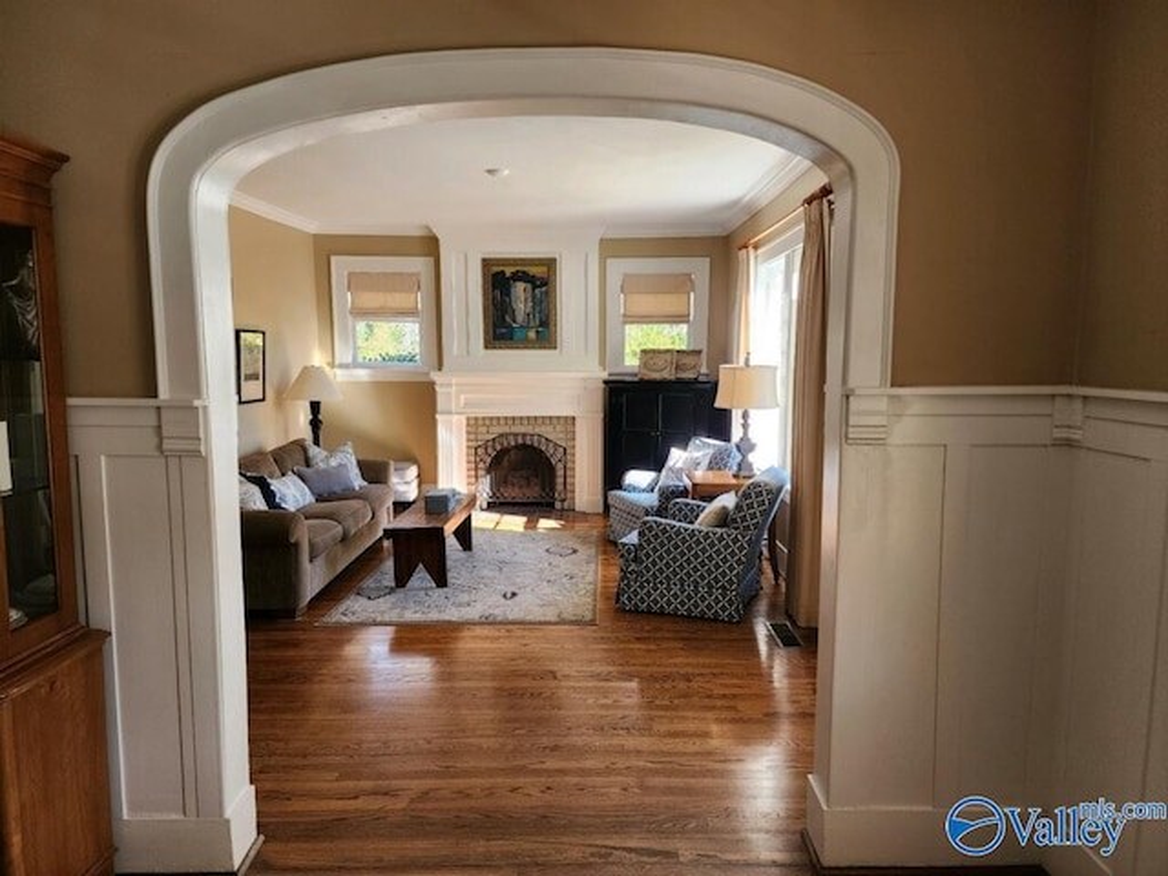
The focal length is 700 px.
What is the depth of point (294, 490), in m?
5.164
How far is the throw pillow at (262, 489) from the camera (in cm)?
480.9
